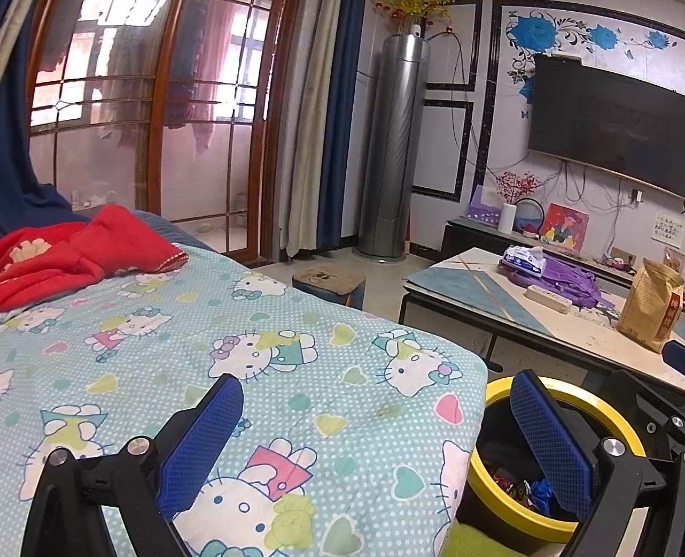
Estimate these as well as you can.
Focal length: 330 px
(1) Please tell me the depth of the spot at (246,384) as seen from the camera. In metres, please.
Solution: The spot at (246,384) has a depth from the camera of 0.29 m.
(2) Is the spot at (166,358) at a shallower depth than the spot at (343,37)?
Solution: Yes.
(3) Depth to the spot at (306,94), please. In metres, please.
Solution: Along the camera's viewing axis, the spot at (306,94) is 1.89 m out.
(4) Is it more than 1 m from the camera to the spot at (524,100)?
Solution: Yes.
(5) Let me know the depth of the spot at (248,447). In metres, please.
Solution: The estimated depth of the spot at (248,447) from the camera is 0.22 m.
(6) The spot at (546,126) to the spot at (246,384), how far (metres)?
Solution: The spot at (546,126) and the spot at (246,384) sit about 2.34 m from each other.
